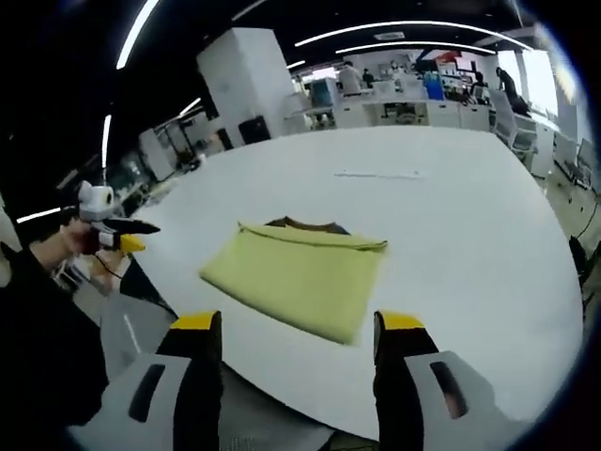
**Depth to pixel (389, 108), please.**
381.3 centimetres

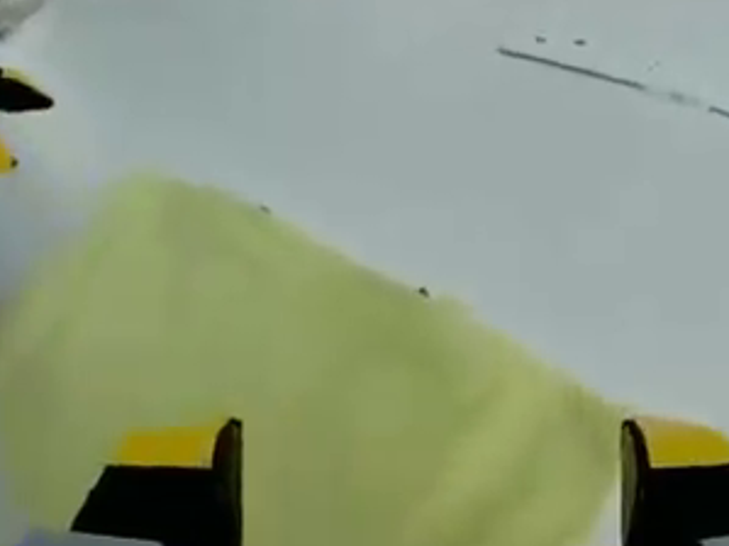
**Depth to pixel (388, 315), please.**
24.4 centimetres

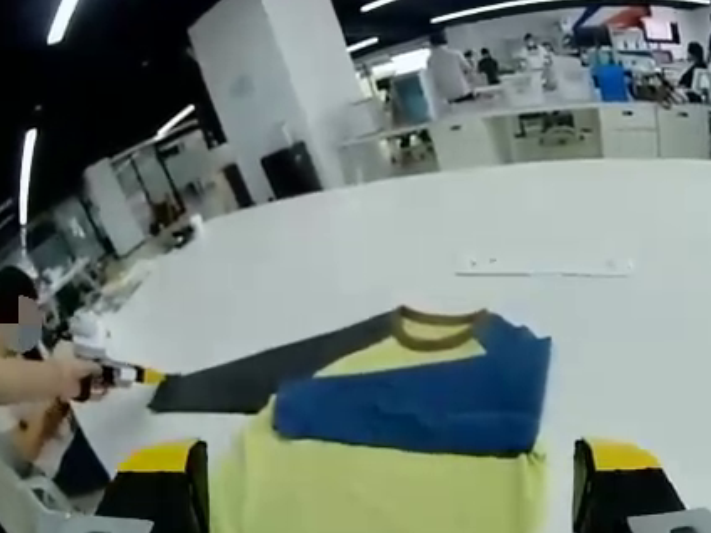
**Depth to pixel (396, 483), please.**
28.9 centimetres

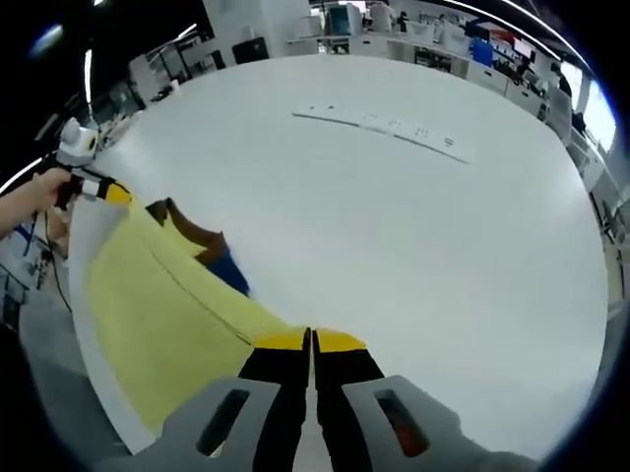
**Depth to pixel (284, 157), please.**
24.8 centimetres

